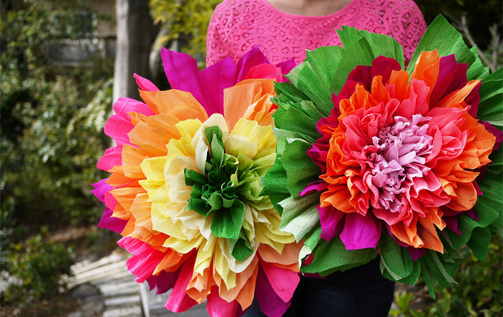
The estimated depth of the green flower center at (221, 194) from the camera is 86.7 centimeters.
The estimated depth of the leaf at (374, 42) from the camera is 86.1 centimeters.
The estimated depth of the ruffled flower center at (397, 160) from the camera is 80.0 centimeters.
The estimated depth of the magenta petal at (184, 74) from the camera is 93.9 centimeters.
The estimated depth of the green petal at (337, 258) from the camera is 83.7 centimeters.
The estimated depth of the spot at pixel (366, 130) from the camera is 81.5 centimeters.
